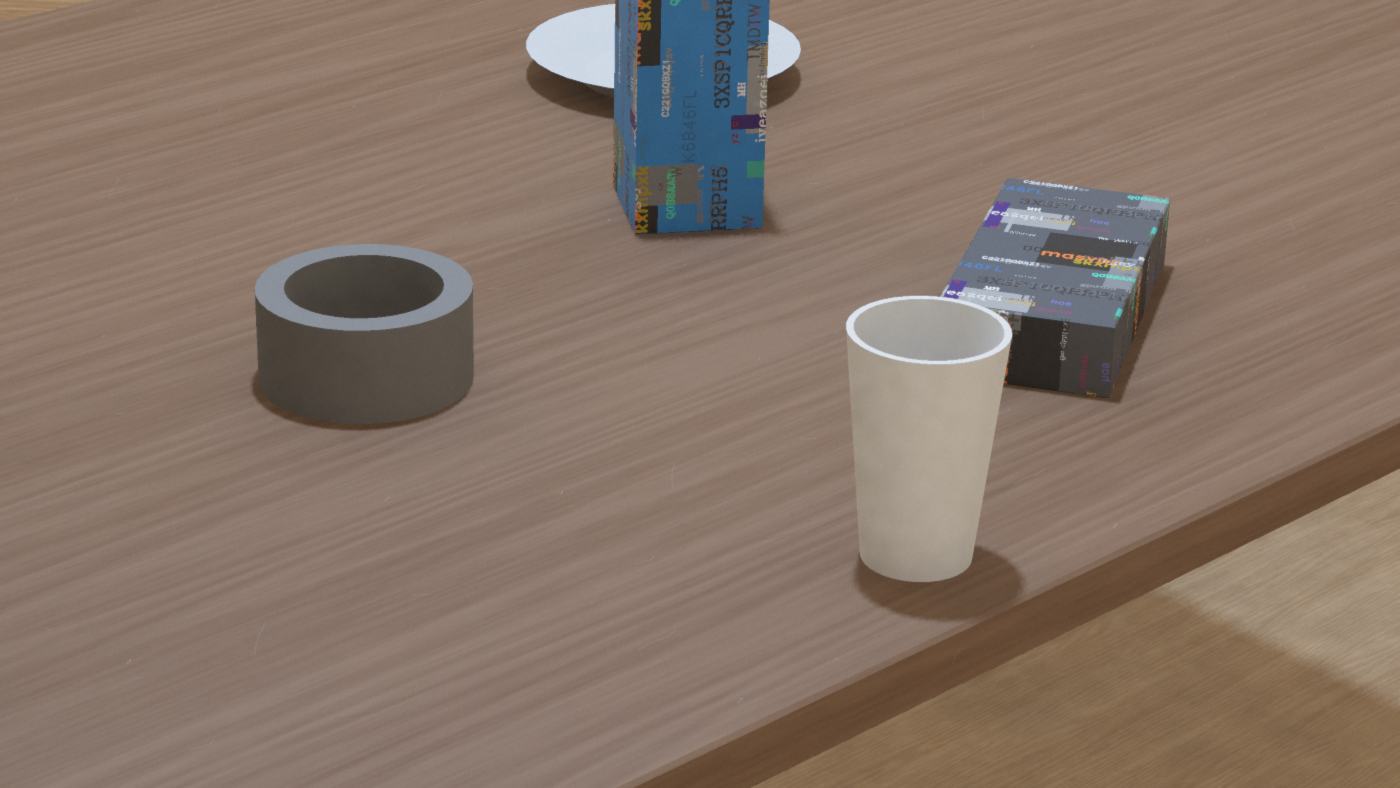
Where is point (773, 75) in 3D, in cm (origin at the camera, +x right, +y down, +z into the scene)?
(4.5, -19.5, 190.6)

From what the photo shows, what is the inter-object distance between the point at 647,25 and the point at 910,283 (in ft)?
0.63

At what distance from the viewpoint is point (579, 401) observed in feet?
4.87

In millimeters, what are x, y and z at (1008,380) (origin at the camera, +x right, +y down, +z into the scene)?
(150, -7, 1509)

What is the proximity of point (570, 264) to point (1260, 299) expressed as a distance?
0.36 metres

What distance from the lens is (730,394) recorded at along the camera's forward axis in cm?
149.4

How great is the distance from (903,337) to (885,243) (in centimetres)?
33.5

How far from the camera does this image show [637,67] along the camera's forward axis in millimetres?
1630

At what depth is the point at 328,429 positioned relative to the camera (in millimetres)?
1451

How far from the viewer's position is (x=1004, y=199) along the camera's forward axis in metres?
1.63

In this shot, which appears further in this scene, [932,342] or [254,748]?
[932,342]

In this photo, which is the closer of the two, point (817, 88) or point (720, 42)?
point (720, 42)

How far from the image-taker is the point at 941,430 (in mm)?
1291

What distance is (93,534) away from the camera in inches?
53.26

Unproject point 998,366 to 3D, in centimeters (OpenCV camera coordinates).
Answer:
(12.4, -1.1, 129.2)

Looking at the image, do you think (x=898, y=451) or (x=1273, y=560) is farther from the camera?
(x=1273, y=560)

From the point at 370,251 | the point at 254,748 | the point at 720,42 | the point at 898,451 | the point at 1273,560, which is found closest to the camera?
the point at 254,748

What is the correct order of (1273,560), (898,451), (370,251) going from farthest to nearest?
(1273,560)
(370,251)
(898,451)

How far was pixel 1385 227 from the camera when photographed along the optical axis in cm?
170.4

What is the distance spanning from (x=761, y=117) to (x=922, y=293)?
134 millimetres

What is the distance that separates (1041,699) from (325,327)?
5.332ft

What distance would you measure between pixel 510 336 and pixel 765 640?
32.1cm

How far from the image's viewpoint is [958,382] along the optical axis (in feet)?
4.20
